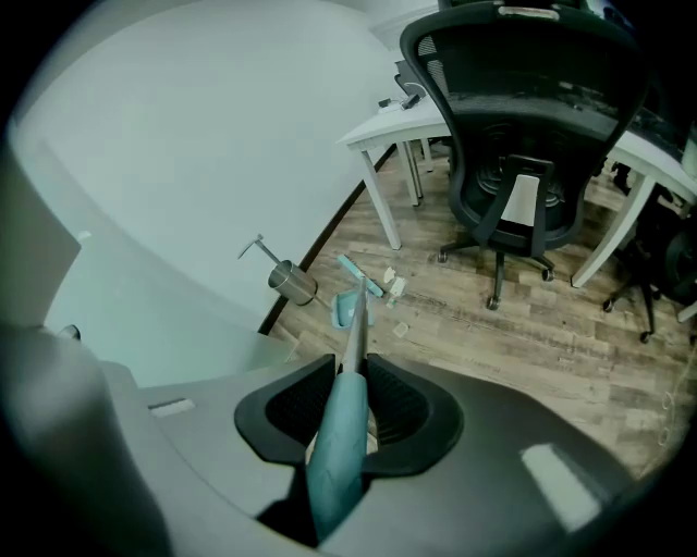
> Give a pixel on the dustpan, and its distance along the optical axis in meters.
346,311, 0.95 metres
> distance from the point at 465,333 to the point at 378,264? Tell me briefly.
Somewhere around 0.66 metres.
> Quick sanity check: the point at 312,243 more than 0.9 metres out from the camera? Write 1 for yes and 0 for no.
1
